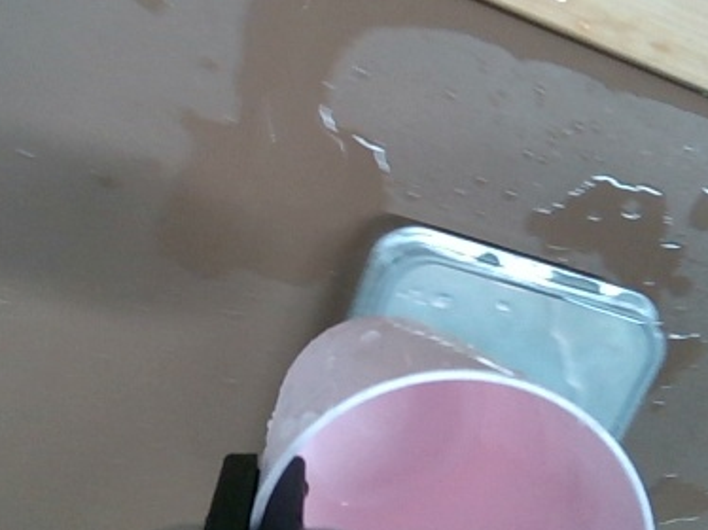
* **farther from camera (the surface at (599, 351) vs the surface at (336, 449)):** The surface at (599, 351)
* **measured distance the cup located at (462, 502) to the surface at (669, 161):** 0.225 meters
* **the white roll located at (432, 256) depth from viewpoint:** Not in frame
